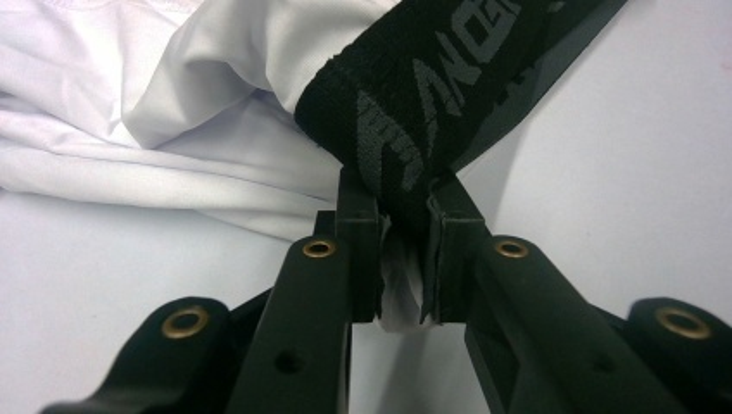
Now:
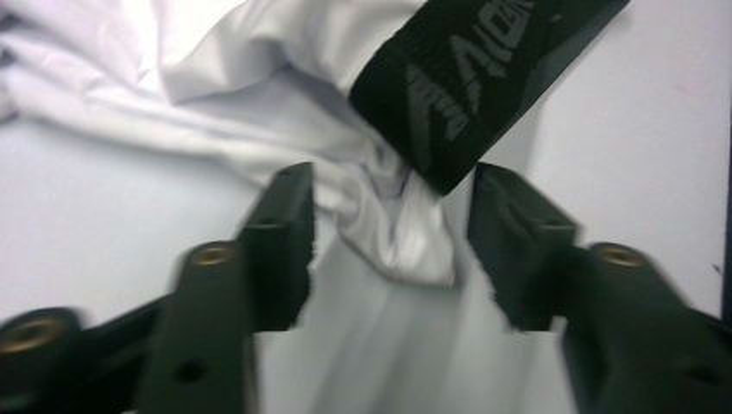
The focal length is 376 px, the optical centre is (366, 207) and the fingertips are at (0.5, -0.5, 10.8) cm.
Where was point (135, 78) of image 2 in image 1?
[106, 130]
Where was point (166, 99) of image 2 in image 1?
[139, 147]
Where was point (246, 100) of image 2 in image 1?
[221, 136]
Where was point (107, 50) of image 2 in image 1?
[74, 105]
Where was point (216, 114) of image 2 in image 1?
[194, 156]
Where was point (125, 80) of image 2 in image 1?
[95, 134]
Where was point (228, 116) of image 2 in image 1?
[206, 156]
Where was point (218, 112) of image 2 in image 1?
[196, 154]
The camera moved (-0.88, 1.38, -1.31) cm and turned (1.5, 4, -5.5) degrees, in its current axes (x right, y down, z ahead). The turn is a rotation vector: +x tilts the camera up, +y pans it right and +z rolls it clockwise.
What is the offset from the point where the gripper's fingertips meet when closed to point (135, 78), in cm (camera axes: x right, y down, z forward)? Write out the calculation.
Match in image 1: (106, 130)
Lens distortion: small
Without the rotation = (106, 130) rotated by (-1.5, -4, 5.5) degrees = (76, 110)
Disparity in x = 76 - 135 = -59 px
Pixels from centre = 76 - 366 = -290 px
Depth = (focal length · move right - pixels from centre · move ahead) / disparity = (376 · (-0.88) - (-290) · (-1.31)) / (-59) = (-330.88 - 379.9) / (-59) = -710.78 / (-59) = 12.0 cm
Right of the camera = (x - centre x) · depth / focal length = (135 - 366) · 12.0 / 376 = -7.4 cm
Down from the camera = (y - centre y) · depth / focal length = (78 - 207) · 12.0 / 376 = -4.1 cm
Offset = (right, down, depth) - fingertips = (-7.4, -4.1, 12.0) - (0.5, -0.5, 10.8) = (-7.9, -3.6, 1.2) cm
Between the fingers? no
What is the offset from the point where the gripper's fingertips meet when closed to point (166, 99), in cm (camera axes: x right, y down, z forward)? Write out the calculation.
Match in image 1: (139, 147)
Lens distortion: small
Without the rotation = (139, 147) rotated by (-1.5, -4, 5.5) degrees = (110, 131)
Disparity in x = 110 - 166 = -56 px
Pixels from centre = 110 - 366 = -256 px
Depth = (focal length · move right - pixels from centre · move ahead) / disparity = (376 · (-0.88) - (-256) · (-1.31)) / (-56) = (-330.88 - 335.36) / (-56) = -666.24 / (-56) = 11.9 cm
Right of the camera = (x - centre x) · depth / focal length = (166 - 366) · 11.9 / 376 = -6.3 cm
Down from the camera = (y - centre y) · depth / focal length = (99 - 207) · 11.9 / 376 = -3.4 cm
Offset = (right, down, depth) - fingertips = (-6.3, -3.4, 11.9) - (0.5, -0.5, 10.8) = (-6.8, -2.9, 1.1) cm
Between the fingers? no
